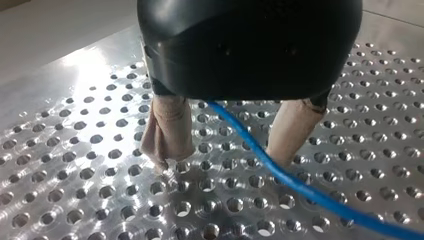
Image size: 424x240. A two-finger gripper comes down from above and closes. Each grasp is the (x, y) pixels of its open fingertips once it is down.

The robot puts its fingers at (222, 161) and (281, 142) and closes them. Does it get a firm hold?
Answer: Yes

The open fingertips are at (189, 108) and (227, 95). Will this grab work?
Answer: No

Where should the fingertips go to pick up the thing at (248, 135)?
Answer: [[225, 147], [264, 131]]

